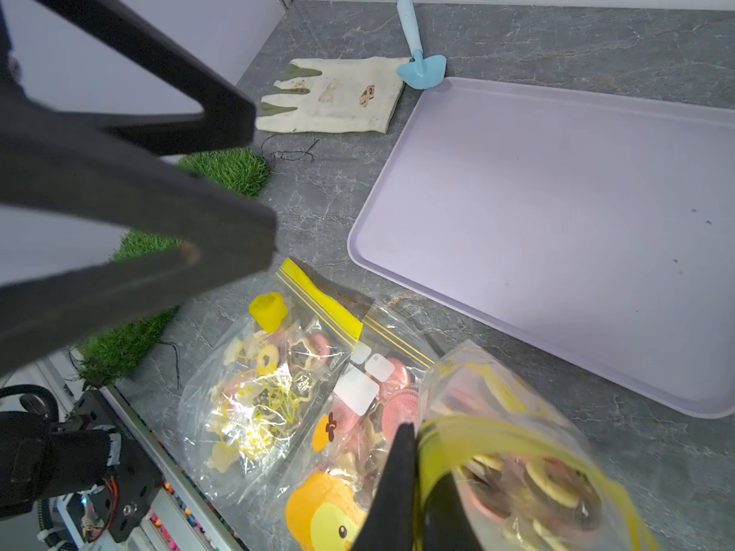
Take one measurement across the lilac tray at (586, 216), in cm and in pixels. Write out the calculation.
True span ≈ 27.8 cm
Endpoints: (542, 349), (596, 93)
Span in pixels = √((596 − 542)² + (349 − 93)²) = 262 px
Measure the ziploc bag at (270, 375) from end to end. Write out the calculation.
True span ≈ 23.6 cm
Endpoints: (192, 475), (331, 298)
Span in pixels = √((331 − 192)² + (475 − 298)²) = 225 px
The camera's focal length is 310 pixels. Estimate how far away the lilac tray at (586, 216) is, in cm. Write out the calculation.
Distance from the camera = focal length × true span ÷ span in pixels = 310 × 27.8 ÷ 262 = 32.9 cm
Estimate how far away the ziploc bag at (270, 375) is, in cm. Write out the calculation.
Distance from the camera = focal length × true span ÷ span in pixels = 310 × 23.6 ÷ 225 = 32.5 cm
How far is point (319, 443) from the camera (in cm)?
28.8
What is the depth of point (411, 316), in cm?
33.6
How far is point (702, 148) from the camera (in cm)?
30.1
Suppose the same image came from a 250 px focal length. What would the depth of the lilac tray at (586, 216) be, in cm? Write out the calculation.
Distance from the camera = focal length × true span ÷ span in pixels = 250 × 27.8 ÷ 262 = 26.5 cm
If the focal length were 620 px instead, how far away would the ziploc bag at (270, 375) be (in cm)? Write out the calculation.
Distance from the camera = focal length × true span ÷ span in pixels = 620 × 23.6 ÷ 225 = 65.0 cm
